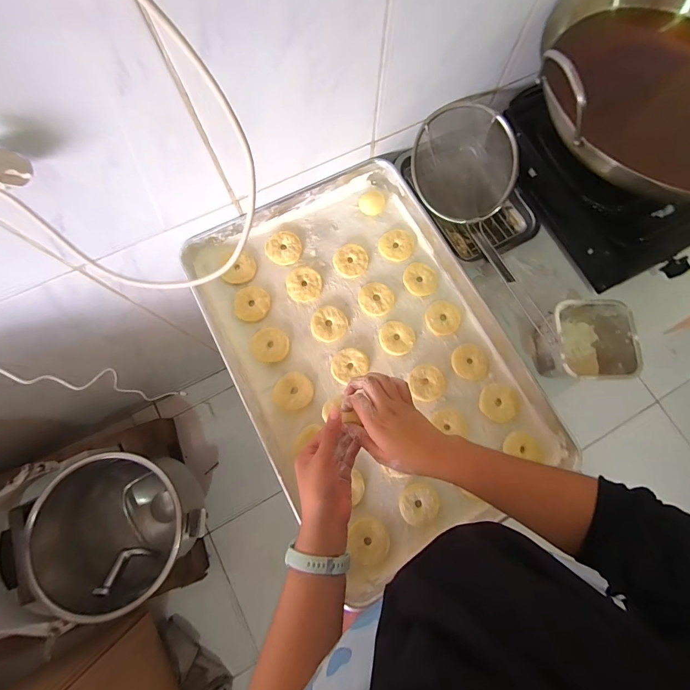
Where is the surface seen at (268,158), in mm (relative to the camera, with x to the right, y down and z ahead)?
(-112, -274, 523)

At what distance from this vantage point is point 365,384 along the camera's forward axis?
1.394 ft

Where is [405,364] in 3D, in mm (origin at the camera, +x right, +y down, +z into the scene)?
(102, 32, 587)

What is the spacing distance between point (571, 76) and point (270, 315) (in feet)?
1.636

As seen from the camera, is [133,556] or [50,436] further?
[50,436]

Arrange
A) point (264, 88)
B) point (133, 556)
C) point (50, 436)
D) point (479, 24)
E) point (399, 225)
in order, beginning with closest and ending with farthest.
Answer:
point (264, 88) → point (479, 24) → point (399, 225) → point (133, 556) → point (50, 436)

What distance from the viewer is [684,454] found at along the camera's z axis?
1.173 meters

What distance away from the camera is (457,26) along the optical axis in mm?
480

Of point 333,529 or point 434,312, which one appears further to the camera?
point 434,312

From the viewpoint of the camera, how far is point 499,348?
568 millimetres

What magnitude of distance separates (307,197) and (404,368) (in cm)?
34.4

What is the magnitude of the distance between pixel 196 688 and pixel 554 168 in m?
1.536

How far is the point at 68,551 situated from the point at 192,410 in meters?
0.467

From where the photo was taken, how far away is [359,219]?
2.157 ft

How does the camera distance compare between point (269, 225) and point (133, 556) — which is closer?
point (269, 225)

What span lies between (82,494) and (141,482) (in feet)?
0.491

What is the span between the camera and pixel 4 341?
61.3 centimetres

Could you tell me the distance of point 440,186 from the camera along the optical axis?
0.655 meters

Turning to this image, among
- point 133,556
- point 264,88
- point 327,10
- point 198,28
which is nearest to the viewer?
point 198,28

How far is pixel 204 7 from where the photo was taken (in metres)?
0.319

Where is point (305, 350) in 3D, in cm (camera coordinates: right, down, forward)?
(-6.3, 0.9, 58.9)

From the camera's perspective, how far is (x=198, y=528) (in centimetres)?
90.2

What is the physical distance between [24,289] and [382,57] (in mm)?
589
